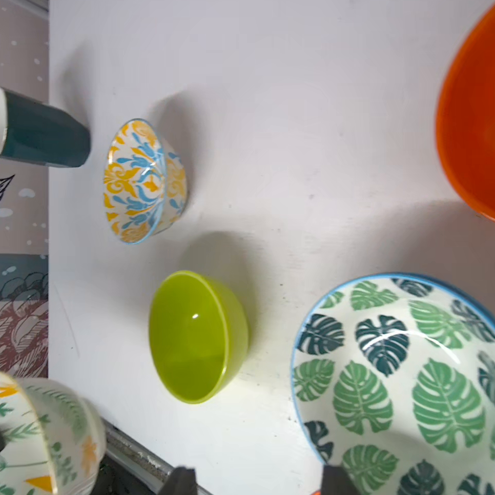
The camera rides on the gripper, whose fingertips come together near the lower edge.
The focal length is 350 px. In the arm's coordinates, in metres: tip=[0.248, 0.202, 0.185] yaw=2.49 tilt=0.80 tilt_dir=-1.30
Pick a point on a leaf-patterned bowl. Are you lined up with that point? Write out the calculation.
Leaf-patterned bowl: at (412, 395)
Spot straight below the gripper: (416, 374)
Error right in the picture ≈ -0.002 m
Error up in the picture ≈ -0.014 m
Picture right, in the arm's axes = (cos(yaw), sin(yaw)) = (cos(2.49), sin(2.49)) = (-0.795, 0.606)
Picture up, in the arm's axes = (-sin(yaw), cos(yaw)) = (-0.606, -0.795)
Move = error right * picture right + error up * picture up = -0.002 * (-0.795, 0.606) + (-0.014) * (-0.606, -0.795) = (0.010, 0.010) m
New position = tip + move = (0.248, 0.202) + (0.010, 0.010) = (0.258, 0.212) m
Length of the move = sqrt(0.010^2 + 0.010^2) = 0.014 m
Lined up (within 0.02 m)? 0.014 < 0.02, so yes
